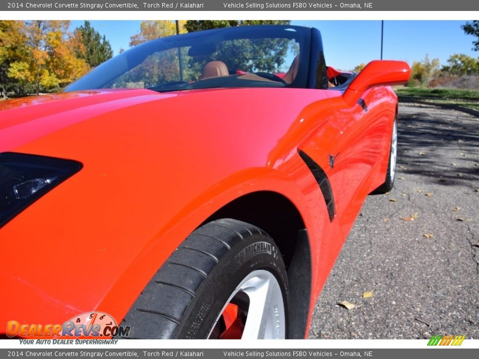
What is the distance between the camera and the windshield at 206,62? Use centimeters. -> 274
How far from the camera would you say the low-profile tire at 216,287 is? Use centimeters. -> 149
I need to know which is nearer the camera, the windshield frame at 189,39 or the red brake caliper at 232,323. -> red brake caliper
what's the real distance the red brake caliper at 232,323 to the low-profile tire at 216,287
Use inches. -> 10
